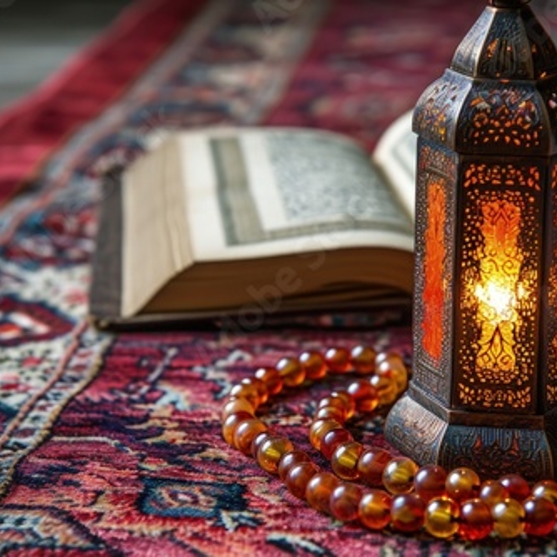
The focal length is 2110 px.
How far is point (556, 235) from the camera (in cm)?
67.3
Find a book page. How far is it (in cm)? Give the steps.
Pixel: (286, 194)
Edge pixels: (182, 180), (406, 210)
Span in pixels = √((406 − 182)² + (210 − 180)²) = 226 px
Physical span ≈ 9.5 cm
Depth = focal length × physical span / span in pixels = 2110 × 9.5 / 226 = 88.7 cm
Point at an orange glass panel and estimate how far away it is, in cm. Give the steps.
Pixel: (434, 272)
Edge pixels: (434, 359), (437, 182)
Span in pixels = √((437 − 434)² + (359 − 182)²) = 177 px
Physical span ≈ 5.8 cm
Depth = focal length × physical span / span in pixels = 2110 × 5.8 / 177 = 69.1 cm
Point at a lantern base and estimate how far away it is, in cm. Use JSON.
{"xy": [501, 437], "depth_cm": 68.3}
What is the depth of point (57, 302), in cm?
88.2
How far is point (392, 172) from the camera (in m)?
0.929
